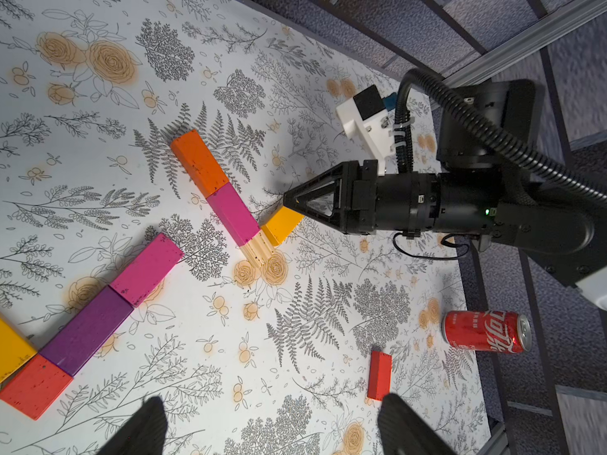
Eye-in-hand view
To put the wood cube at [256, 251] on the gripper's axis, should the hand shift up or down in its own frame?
down
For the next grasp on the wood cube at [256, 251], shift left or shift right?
left
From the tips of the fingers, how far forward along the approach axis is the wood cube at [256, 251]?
214 millimeters
